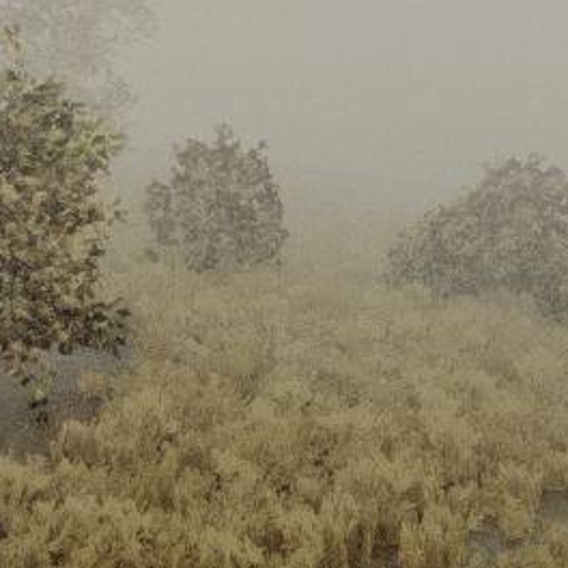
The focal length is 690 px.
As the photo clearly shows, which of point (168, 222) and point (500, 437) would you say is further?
point (168, 222)

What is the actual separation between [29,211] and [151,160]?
3370cm

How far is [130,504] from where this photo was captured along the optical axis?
4946mm

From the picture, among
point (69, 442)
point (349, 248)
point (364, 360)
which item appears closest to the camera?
point (69, 442)

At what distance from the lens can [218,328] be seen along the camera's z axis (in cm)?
1078

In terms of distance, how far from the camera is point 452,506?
688 centimetres

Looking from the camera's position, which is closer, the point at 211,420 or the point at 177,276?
the point at 211,420

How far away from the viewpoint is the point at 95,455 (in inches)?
259

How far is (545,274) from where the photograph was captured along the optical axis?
47.6 ft

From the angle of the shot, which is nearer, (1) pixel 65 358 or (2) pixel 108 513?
(2) pixel 108 513

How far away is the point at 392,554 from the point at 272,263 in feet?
28.6

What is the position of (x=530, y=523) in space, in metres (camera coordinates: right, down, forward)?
(2.11, 2.02, 6.26)

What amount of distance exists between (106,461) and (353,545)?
232 centimetres

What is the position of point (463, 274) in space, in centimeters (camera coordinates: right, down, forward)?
(409, -30, 1591)

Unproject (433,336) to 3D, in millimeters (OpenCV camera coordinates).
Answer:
(2279, 751, 10774)

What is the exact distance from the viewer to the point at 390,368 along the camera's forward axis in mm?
10082

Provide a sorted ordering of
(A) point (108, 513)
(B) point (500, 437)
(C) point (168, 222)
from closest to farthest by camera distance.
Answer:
(A) point (108, 513) < (B) point (500, 437) < (C) point (168, 222)

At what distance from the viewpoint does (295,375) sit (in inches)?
327

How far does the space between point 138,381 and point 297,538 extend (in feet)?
8.91

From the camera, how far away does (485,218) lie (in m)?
17.4

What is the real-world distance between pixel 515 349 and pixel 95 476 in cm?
857

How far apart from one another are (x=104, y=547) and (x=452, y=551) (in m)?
2.52

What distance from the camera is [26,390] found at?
7.93m
